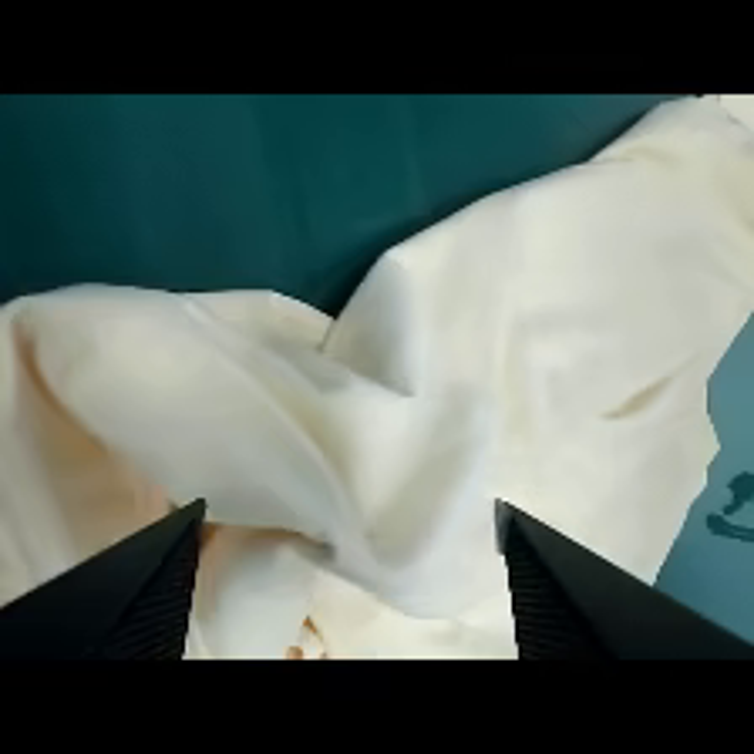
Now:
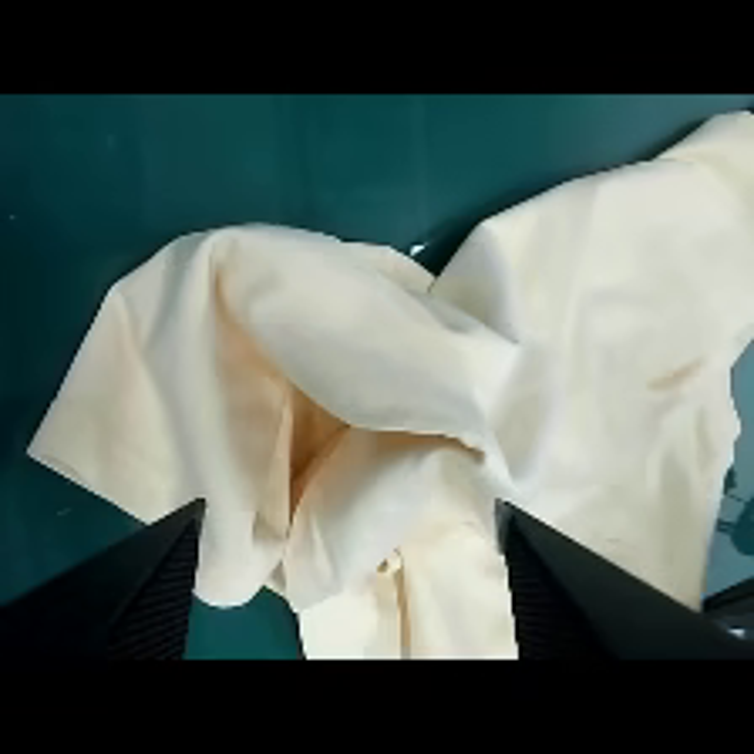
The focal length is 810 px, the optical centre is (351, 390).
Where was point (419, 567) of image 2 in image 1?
[347, 643]
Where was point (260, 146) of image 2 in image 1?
[115, 189]
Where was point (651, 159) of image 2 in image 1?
[587, 160]
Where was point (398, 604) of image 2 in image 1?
hidden
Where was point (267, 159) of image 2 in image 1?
[124, 203]
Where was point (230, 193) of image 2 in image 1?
[82, 244]
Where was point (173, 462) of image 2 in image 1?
[19, 560]
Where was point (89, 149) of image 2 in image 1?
out of view
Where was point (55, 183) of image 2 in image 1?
out of view
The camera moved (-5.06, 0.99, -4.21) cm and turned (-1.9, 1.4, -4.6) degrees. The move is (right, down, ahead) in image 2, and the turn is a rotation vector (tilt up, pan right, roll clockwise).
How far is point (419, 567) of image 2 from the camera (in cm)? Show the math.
Match in image 1: (347, 643)
Lens distortion: small
With the camera's turn undone = (347, 643) rotated by (1.9, -1.4, 4.6) degrees = (308, 612)
Shift in x = 308 - 419 = -111 px
Pixels from centre = 308 - 351 = -43 px
Depth = (focal length · move right - pixels from centre · move ahead) / shift = (810 · (-5.06) - (-43) · (-4.21)) / (-111) = (-4098.6 - 181.03) / (-111) = -4279.63 / (-111) = 38.6 cm
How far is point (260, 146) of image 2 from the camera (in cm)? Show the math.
Match in image 1: (115, 189)
Lens distortion: small
With the camera's turn undone = (115, 189) rotated by (1.9, -1.4, 4.6) degrees = (109, 139)
Shift in x = 109 - 260 = -151 px
Pixels from centre = 109 - 351 = -242 px
Depth = (focal length · move right - pixels from centre · move ahead) / shift = (810 · (-5.06) - (-242) · (-4.21)) / (-151) = (-4098.6 - 1018.82) / (-151) = -5117.42 / (-151) = 33.9 cm
